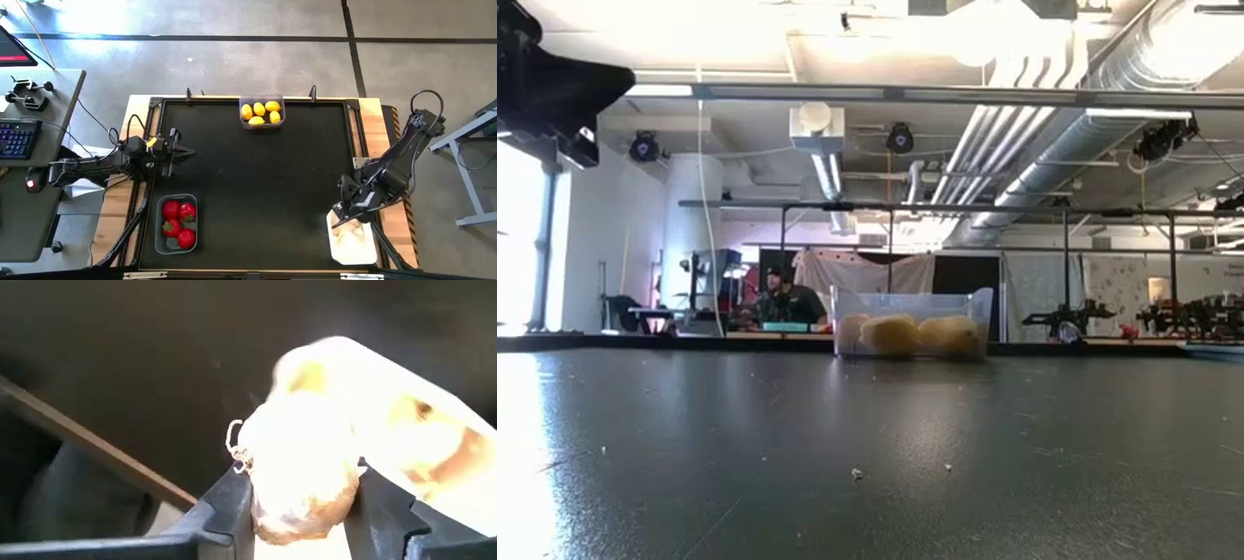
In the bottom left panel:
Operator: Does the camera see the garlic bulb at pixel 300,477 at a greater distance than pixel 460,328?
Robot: no
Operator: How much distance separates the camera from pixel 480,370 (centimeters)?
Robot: 20.8 centimeters
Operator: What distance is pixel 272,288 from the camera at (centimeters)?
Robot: 23.8 centimeters
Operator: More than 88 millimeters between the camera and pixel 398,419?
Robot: yes
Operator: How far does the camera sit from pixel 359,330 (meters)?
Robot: 0.227 meters
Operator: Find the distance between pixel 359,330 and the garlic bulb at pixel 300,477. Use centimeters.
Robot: 17.6 centimeters
